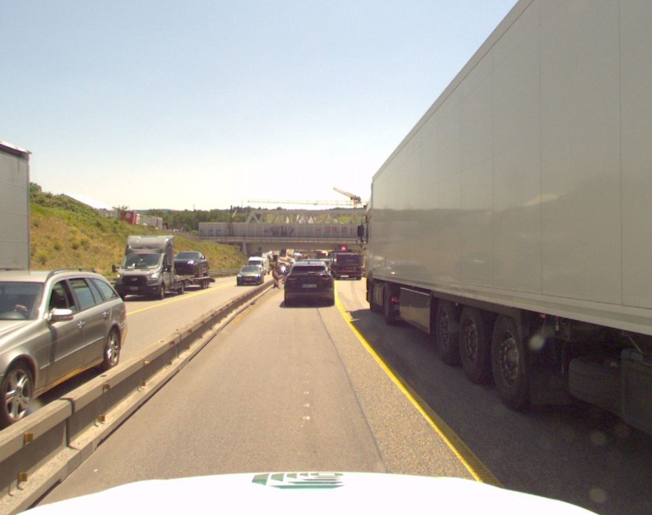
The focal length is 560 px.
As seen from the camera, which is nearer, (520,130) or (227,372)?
(520,130)

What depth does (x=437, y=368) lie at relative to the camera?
26.5ft

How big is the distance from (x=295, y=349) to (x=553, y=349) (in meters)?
5.65

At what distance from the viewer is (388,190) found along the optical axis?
13247 millimetres

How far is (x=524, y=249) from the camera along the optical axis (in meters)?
5.24

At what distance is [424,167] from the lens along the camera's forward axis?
9283 millimetres

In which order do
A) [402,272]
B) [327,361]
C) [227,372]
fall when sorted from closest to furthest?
[227,372]
[327,361]
[402,272]

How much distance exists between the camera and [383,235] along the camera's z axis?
14.0m

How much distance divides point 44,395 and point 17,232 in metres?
7.38

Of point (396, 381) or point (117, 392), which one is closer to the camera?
point (117, 392)

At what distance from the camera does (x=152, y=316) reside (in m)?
16.4

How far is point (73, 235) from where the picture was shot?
46.1 m

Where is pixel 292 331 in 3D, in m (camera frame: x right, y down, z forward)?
(-0.79, 1.65, 12.46)

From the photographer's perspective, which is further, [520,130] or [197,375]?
[197,375]

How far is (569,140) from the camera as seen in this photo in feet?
14.4

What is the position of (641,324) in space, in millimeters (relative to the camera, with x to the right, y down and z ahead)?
(1858, 397, 3461)

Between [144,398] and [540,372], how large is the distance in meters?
4.06

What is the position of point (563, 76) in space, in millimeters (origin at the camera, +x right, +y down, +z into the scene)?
(1803, -1367, 4447)

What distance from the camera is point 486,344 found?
666 cm

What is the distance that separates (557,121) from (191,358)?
6511mm

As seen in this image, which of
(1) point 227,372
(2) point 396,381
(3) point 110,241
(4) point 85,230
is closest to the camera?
(2) point 396,381

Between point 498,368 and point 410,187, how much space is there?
4903mm

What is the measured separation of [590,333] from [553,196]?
110 centimetres
